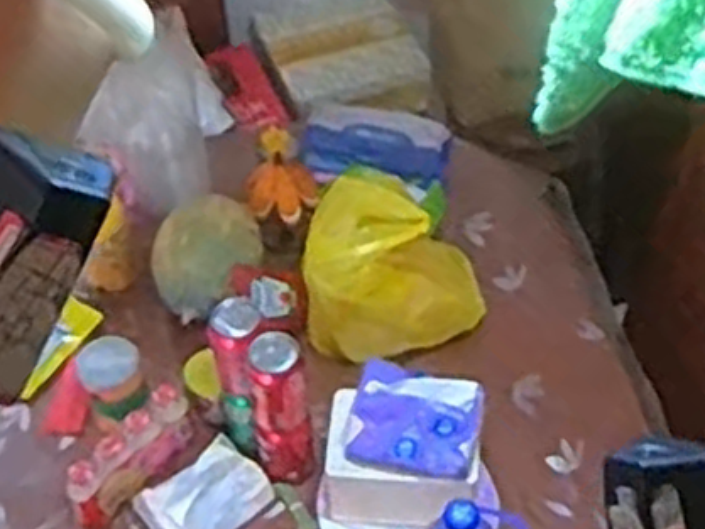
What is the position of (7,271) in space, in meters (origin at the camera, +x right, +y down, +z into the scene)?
(-0.081, 0.002, 0.264)

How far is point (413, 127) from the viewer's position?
67.54 inches

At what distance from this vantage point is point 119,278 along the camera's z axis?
1495mm

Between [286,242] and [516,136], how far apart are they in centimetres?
74.4

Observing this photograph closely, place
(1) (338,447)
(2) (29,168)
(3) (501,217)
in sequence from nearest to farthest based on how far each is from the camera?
(2) (29,168) → (1) (338,447) → (3) (501,217)

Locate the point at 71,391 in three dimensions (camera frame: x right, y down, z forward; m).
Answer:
(-0.343, 0.156, 1.363)

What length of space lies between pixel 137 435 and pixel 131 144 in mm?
498

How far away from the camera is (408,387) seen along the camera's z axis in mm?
1147

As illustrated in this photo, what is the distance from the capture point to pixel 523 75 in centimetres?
208.9

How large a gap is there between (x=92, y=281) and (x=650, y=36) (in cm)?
122.4

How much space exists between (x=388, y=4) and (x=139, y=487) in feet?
3.686

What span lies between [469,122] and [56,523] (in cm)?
119.8

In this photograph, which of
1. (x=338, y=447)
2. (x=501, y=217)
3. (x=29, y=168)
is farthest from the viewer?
(x=501, y=217)

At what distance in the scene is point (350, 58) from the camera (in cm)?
196.2

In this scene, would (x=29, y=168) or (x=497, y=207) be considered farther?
(x=497, y=207)

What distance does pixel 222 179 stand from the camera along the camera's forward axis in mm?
1692

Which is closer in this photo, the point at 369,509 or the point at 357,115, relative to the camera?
the point at 369,509

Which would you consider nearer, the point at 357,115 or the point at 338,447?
the point at 338,447

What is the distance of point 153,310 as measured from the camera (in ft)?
4.868

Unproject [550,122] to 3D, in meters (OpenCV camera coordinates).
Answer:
(0.072, -0.051, 0.395)

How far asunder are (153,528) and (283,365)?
0.251 m

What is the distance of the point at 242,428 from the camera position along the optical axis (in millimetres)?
1305

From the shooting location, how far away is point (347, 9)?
6.722ft
